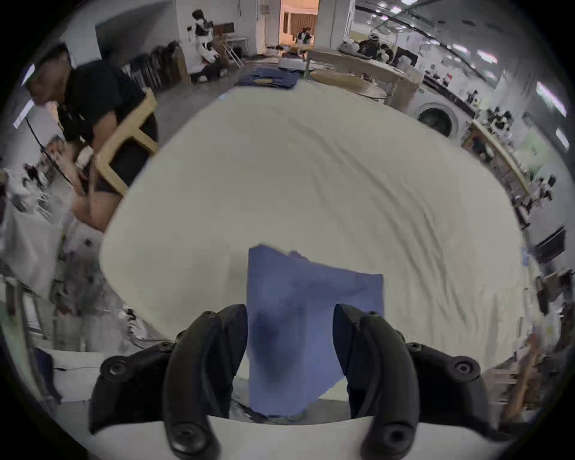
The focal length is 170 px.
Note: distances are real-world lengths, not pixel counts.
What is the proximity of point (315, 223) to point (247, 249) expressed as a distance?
128mm

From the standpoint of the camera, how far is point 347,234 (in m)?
0.302

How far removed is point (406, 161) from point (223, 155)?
0.534 m

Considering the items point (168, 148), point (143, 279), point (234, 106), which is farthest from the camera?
point (234, 106)

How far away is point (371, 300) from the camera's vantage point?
244 mm

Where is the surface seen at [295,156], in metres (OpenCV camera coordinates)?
(0.019, -0.176, 0.380)

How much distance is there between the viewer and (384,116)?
1.888 feet

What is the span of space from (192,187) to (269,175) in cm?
17.2

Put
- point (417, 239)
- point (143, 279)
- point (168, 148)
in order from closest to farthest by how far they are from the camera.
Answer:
point (143, 279), point (417, 239), point (168, 148)

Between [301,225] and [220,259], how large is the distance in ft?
0.502

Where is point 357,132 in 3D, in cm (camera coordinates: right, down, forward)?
(22.2, -31.1, 45.8)

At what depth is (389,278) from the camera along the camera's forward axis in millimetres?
270

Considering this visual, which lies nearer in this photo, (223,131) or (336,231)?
(336,231)

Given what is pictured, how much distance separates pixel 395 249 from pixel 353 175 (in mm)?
192

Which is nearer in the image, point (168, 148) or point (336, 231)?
point (336, 231)

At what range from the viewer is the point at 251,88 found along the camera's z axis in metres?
0.572

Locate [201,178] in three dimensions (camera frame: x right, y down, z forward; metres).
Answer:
(-0.193, -0.118, 0.342)

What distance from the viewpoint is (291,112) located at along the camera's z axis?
0.478m

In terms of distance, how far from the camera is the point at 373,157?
16.02 inches

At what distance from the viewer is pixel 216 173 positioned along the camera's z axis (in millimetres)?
348

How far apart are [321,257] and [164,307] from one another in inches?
11.30

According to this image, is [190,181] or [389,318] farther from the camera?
[190,181]

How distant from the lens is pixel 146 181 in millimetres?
329
